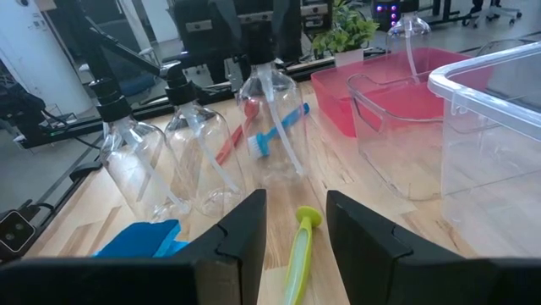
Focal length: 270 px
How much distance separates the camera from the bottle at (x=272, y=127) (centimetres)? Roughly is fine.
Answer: roughly 33 cm
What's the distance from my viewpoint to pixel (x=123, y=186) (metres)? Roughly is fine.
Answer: roughly 0.31 m
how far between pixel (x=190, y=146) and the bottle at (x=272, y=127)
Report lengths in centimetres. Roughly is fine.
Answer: roughly 10 cm
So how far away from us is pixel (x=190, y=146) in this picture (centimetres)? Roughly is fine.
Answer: roughly 32 cm
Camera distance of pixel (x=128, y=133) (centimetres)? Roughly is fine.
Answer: roughly 29 cm
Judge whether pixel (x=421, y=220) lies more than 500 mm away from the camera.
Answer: no
